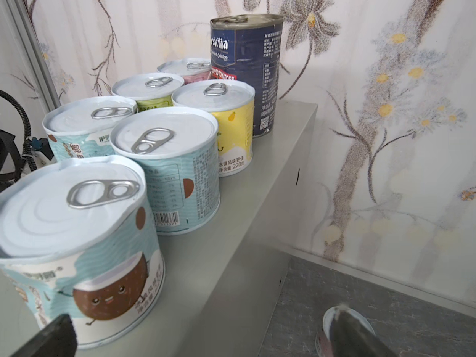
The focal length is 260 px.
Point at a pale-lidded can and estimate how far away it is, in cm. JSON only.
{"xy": [166, 137], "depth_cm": 17.4}
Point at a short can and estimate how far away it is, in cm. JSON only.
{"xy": [79, 124], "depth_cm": 20.3}
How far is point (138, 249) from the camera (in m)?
0.122
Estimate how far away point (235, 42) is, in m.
0.241
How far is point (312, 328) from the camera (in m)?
0.469
